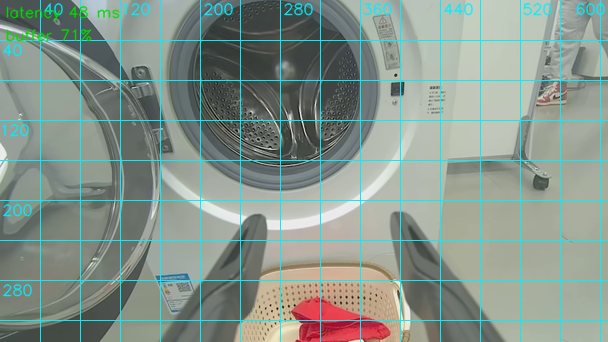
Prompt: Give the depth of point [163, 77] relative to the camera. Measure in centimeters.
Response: 52 cm

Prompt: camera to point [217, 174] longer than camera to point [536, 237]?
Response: Nope

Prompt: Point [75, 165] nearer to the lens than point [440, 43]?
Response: Yep

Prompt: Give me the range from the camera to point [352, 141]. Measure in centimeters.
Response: 57 cm

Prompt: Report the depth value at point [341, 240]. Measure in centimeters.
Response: 65 cm

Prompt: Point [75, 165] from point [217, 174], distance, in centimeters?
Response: 25 cm

